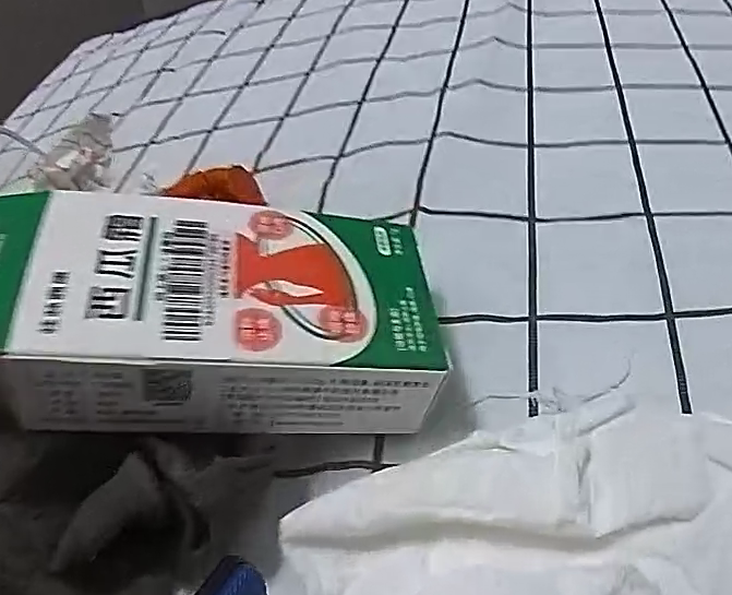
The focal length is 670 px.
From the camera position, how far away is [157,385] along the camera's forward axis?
0.447 feet

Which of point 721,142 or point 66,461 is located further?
point 721,142

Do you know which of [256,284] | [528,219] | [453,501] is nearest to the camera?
[453,501]

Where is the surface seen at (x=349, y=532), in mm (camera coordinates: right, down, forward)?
(-4, 46, 129)

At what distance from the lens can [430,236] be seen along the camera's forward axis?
218 mm

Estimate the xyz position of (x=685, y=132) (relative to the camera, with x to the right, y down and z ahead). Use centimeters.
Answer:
(12.1, -6.9, 23.8)

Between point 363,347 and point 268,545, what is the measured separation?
0.179ft

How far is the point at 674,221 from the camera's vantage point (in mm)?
202

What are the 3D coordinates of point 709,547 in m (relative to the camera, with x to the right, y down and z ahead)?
(0.073, 0.054, 0.125)

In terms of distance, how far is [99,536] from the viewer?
12.7cm

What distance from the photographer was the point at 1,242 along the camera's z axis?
144 millimetres

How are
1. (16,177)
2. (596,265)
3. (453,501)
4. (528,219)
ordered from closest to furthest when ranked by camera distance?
(453,501), (596,265), (528,219), (16,177)

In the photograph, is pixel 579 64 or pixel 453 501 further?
pixel 579 64

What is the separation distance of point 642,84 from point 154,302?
0.756 ft

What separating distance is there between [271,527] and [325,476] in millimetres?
19

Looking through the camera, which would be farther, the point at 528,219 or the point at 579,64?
the point at 579,64

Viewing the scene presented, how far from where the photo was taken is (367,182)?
24.9cm

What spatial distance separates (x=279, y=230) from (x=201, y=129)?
0.616ft

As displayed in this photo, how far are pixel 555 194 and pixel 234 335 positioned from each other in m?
0.133

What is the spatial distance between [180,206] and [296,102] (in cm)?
17.5

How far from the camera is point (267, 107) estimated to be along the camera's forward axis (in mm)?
326

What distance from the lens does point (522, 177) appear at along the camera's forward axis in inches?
9.25

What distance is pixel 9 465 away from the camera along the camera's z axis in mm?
132
